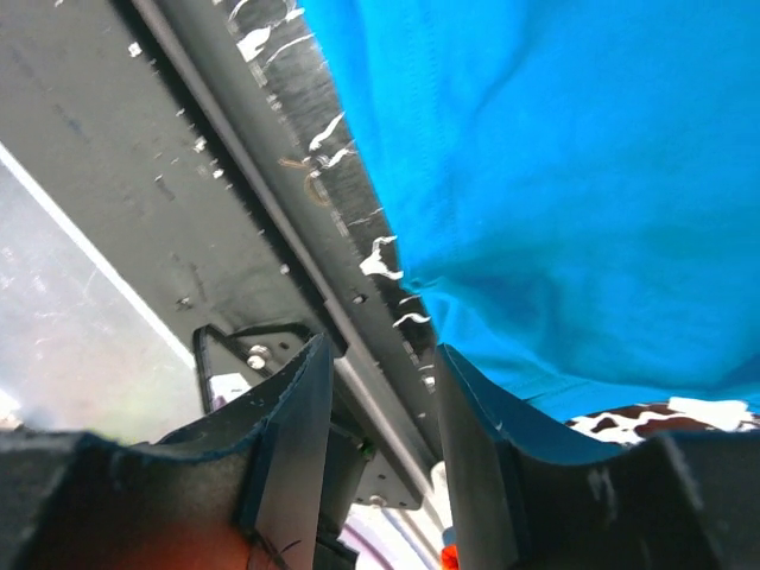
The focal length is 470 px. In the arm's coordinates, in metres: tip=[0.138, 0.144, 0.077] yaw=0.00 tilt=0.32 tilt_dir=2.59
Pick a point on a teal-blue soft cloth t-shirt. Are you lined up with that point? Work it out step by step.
Teal-blue soft cloth t-shirt: at (561, 149)
Where the gripper would land: (422, 240)
Offset right in the image ≈ 0.046 m
Offset up in the image ≈ 0.046 m
Image right, in the arm's axes = (cos(yaw), sin(yaw)) = (cos(0.00), sin(0.00)) = (1.000, 0.000)
Image up, in the arm's axes = (-sin(yaw), cos(yaw)) = (0.000, 1.000)
Move = offset right × image right + offset up × image up = 0.046 × (1.000, 0.000) + 0.046 × (0.000, 1.000) = (0.046, 0.046) m
Goal = tip + move = (0.138, 0.144) + (0.046, 0.046) = (0.184, 0.190) m
Distance to move = √(0.046² + 0.046²) = 0.065 m
Lined up (within 0.02 m)? 0.065 ≥ 0.02, so no
